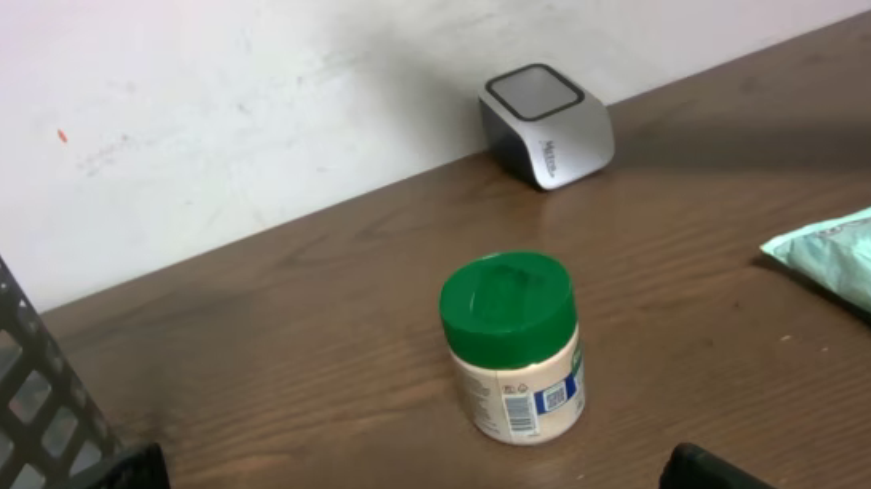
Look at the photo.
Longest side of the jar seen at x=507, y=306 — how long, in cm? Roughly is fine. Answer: 10 cm
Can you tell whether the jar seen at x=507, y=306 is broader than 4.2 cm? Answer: Yes
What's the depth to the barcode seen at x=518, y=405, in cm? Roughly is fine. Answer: 26 cm
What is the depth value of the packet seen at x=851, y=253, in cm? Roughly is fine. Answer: 28 cm
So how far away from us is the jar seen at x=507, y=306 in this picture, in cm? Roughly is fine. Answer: 25 cm
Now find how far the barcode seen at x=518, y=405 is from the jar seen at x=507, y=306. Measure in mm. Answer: 51 mm
